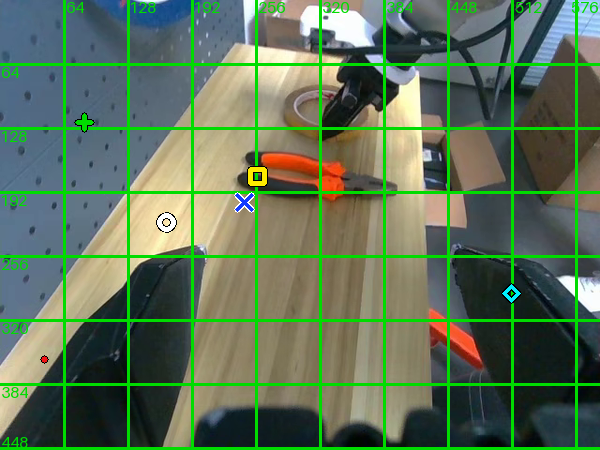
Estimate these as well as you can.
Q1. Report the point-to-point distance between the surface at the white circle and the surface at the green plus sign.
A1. About 4 inches

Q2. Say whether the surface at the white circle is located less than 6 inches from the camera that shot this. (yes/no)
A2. No

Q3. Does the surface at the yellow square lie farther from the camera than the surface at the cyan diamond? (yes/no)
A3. Yes

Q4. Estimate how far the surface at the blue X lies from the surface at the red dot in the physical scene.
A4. About 8 inches

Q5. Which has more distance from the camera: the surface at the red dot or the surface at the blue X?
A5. The surface at the blue X

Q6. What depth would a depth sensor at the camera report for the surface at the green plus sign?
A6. About 11 inches

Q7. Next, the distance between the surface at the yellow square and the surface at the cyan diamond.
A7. About 12 inches

